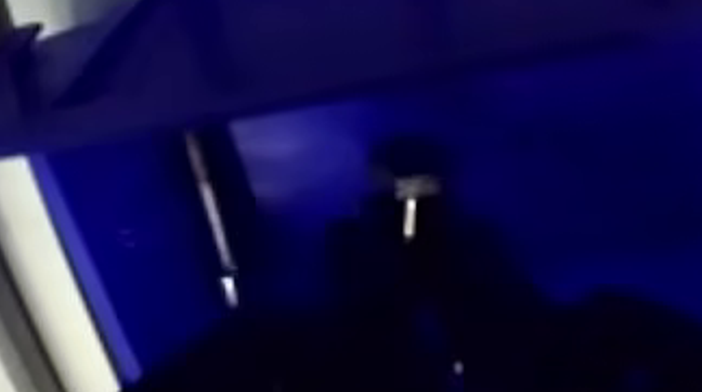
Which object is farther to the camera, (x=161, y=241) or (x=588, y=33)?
(x=161, y=241)

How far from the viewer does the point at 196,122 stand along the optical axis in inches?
4.46

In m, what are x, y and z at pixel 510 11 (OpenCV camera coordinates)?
(0.024, -0.027, 0.121)

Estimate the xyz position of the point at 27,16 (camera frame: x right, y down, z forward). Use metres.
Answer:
(-0.075, -0.042, 0.181)

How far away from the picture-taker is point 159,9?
15.9 cm

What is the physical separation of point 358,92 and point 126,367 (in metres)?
0.105

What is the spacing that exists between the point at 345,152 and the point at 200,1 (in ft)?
0.177

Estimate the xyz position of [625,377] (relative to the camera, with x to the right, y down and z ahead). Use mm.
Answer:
(41, 27, 116)

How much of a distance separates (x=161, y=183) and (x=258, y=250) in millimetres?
34

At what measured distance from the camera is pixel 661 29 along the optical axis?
104 millimetres

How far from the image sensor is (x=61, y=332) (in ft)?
0.762

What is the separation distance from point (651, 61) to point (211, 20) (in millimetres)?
101

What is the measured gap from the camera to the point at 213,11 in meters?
0.150

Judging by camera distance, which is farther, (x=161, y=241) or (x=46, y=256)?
(x=46, y=256)

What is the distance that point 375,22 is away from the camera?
128 mm

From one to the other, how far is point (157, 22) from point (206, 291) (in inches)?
3.00

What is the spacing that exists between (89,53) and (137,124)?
3.9 cm

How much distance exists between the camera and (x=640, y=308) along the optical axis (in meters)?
0.134

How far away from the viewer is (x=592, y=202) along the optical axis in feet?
0.653

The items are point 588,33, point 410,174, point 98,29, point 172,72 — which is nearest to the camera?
point 588,33

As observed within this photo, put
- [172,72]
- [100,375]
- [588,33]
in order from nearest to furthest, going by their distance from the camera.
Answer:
[588,33] < [172,72] < [100,375]

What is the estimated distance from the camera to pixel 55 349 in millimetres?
236
